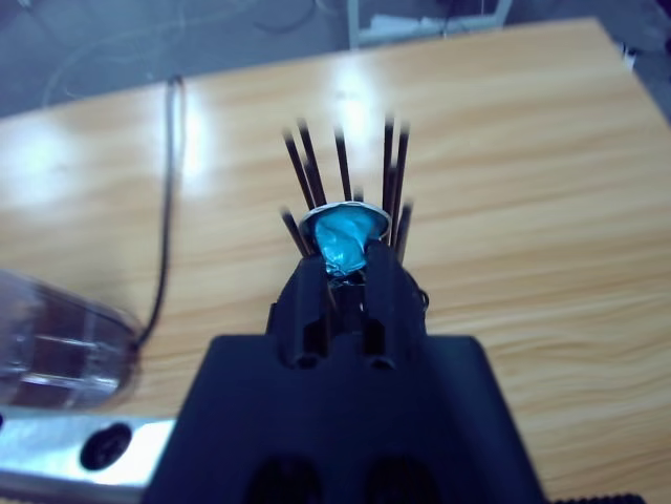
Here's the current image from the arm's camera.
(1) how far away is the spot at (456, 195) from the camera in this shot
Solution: 337 mm
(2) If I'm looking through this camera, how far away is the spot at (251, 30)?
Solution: 1620 mm
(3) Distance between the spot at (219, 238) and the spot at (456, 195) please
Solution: 261 mm
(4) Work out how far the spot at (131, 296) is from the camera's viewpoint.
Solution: 320 mm
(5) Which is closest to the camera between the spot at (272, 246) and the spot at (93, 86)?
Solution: the spot at (272, 246)
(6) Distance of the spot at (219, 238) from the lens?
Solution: 337 mm
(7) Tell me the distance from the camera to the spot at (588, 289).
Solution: 292 mm
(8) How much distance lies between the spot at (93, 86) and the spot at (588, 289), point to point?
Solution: 2179 mm
